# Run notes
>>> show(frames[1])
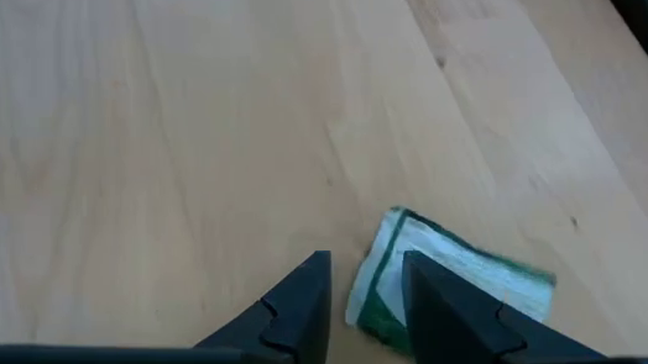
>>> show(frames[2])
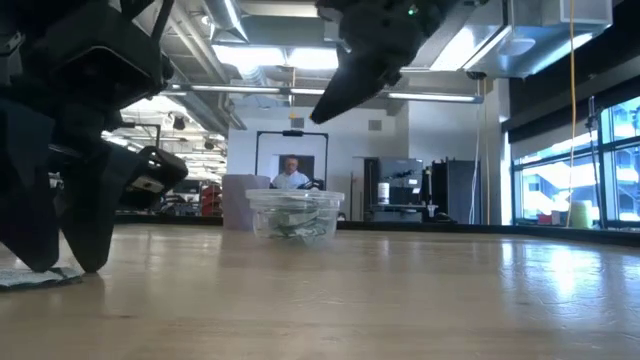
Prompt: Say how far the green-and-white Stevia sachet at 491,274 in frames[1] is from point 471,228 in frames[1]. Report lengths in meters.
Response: 0.015

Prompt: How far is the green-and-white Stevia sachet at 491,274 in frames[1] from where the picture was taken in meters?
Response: 0.112

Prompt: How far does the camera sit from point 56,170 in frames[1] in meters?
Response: 0.106

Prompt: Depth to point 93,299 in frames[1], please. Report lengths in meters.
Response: 0.096

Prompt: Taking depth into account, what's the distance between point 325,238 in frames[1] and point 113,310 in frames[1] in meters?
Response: 0.056

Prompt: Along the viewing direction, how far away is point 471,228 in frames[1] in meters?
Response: 0.120

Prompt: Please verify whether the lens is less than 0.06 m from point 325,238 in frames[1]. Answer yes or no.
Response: No.

